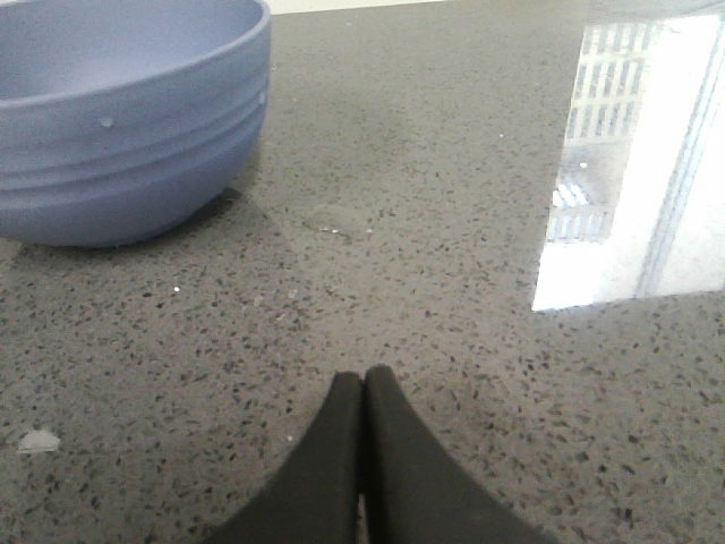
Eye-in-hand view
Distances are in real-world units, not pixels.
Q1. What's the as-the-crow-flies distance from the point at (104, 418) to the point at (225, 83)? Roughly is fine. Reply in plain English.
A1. From the point at (104, 418) to the point at (225, 83) it is 11 centimetres.

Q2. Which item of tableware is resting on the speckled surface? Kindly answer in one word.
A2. Bowl

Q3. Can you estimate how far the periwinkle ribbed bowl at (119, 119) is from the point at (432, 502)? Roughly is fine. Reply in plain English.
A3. The 3D distance between the point at (432, 502) and the periwinkle ribbed bowl at (119, 119) comes to 14 centimetres.

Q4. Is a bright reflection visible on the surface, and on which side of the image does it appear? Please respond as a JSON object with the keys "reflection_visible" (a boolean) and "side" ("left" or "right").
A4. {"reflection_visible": true, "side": "right"}

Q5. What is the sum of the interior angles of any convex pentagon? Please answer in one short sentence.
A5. The interior angles of a convex pentagon sum to 540 degrees.

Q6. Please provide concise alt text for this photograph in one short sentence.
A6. A blue bowl rests on a speckled stone-like surface, with dark gripper tips in the foreground.

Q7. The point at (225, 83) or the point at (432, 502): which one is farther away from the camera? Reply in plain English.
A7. Between the point at (225, 83) and the point at (432, 502), the greater distance from the camera belongs to the point at (225, 83).

